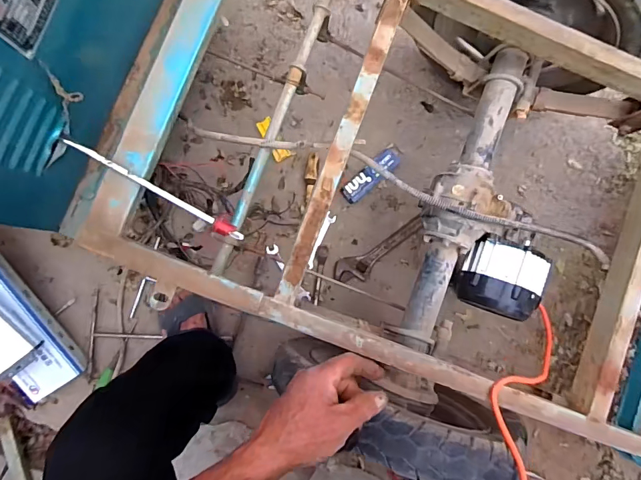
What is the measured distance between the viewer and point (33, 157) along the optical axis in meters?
0.50

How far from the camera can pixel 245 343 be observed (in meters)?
0.94

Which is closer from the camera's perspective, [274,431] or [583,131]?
[274,431]

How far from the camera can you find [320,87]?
973 millimetres

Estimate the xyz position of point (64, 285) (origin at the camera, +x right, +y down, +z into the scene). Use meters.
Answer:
(-0.547, 0.096, 0.869)

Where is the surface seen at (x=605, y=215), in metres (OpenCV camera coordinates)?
(0.693, -0.059, 0.988)

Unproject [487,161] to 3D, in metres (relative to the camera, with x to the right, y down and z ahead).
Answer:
(0.300, -0.142, 0.730)

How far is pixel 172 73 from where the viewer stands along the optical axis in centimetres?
58.1

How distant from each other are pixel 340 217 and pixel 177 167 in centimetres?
38.3

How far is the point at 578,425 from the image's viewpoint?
1.955 ft

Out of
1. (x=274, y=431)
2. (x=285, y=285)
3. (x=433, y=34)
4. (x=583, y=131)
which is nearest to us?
(x=274, y=431)

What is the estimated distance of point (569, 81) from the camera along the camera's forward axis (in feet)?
2.57

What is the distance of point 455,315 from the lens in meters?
0.95

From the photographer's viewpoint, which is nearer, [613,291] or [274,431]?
[274,431]

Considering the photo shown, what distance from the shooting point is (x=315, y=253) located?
93.1cm

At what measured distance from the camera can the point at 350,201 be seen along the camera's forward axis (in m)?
0.93

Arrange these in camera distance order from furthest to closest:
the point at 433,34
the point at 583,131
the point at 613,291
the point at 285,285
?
the point at 583,131
the point at 433,34
the point at 613,291
the point at 285,285

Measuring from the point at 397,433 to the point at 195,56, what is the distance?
58.3 cm

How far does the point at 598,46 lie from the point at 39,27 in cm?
76.2

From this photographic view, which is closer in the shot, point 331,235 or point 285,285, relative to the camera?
point 285,285

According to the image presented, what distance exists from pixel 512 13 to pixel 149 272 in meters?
0.66

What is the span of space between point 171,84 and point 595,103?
762 millimetres

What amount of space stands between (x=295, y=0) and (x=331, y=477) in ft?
3.56
